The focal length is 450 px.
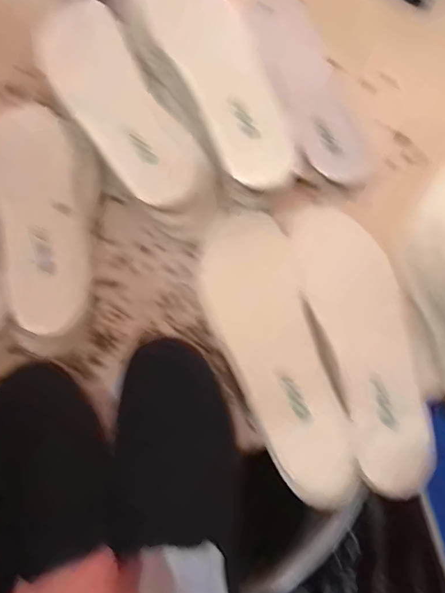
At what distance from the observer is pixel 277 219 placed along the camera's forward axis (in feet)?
1.412

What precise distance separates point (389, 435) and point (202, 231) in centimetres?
24.2

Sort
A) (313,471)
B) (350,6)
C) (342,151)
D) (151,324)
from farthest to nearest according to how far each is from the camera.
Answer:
(350,6) → (342,151) → (151,324) → (313,471)

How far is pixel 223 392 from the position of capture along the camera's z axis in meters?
0.383

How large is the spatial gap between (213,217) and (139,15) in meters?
0.213

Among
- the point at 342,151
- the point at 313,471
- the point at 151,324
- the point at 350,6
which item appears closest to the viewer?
the point at 313,471

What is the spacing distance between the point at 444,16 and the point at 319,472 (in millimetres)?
532

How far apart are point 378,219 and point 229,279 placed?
16.2 cm

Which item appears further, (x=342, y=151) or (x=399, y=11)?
(x=399, y=11)

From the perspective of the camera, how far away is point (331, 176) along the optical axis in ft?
1.494

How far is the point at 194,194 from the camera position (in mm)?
429

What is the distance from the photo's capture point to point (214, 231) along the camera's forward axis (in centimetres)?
42.9

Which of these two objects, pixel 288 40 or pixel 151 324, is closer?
pixel 151 324

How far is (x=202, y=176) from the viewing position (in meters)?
0.425

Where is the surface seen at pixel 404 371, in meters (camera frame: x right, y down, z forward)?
(0.156, 0.064, 0.386)

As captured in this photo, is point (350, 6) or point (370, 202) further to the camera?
point (350, 6)

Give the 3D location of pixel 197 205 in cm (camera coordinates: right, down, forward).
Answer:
(-2.4, -8.7, 43.0)

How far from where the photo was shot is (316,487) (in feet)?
1.217

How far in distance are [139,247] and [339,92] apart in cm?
27.2

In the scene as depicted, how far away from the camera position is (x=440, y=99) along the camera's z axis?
0.491m

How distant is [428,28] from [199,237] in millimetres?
382

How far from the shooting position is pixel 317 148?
0.457 metres

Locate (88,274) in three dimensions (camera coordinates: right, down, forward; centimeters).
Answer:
(-12.5, -2.0, 42.1)
